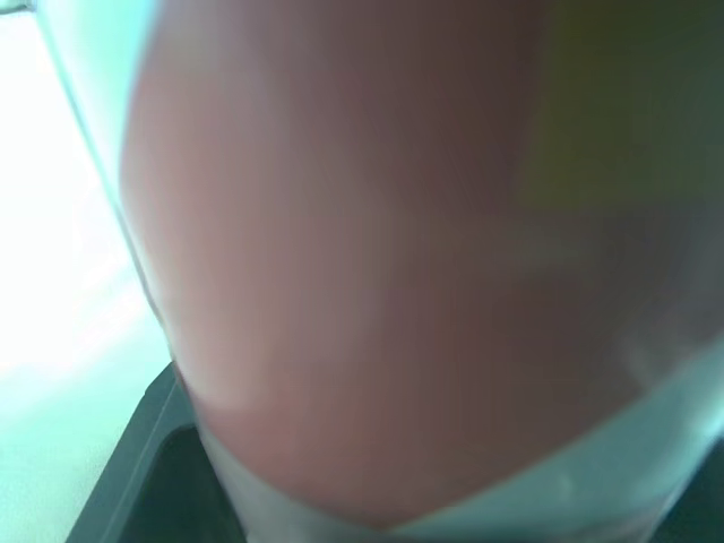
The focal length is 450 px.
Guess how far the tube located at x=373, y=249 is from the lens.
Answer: Looks like 7.1 cm.
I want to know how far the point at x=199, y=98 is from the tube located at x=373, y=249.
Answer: Around 4.8 cm, point to point.
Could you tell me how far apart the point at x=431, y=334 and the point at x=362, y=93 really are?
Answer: About 3.8 cm apart.
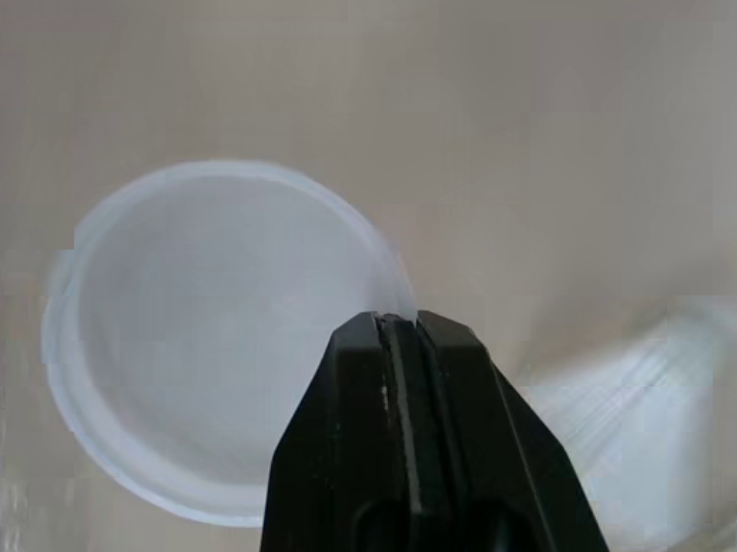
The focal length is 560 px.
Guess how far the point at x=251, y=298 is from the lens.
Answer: Looks like 11.0 cm.
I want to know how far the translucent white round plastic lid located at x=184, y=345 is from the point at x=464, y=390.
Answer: Around 6.4 cm, point to point.
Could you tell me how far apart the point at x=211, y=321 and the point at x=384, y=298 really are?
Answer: About 3.6 cm apart.
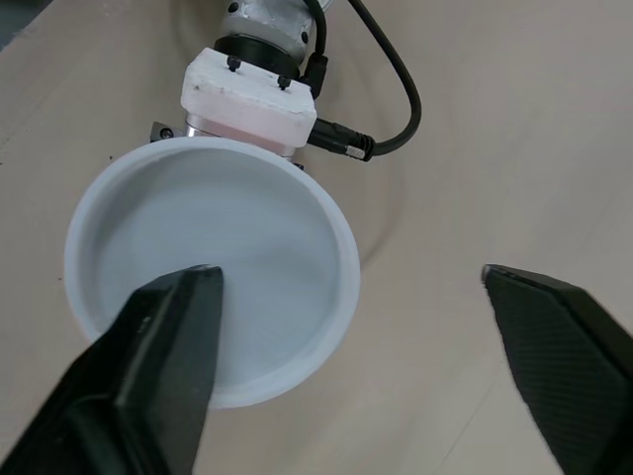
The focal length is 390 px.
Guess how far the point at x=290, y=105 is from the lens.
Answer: Looks like 11.8 cm.
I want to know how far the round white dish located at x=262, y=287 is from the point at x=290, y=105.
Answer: Around 5.6 cm, point to point.
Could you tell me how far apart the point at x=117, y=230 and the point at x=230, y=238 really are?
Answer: About 2.7 cm apart.
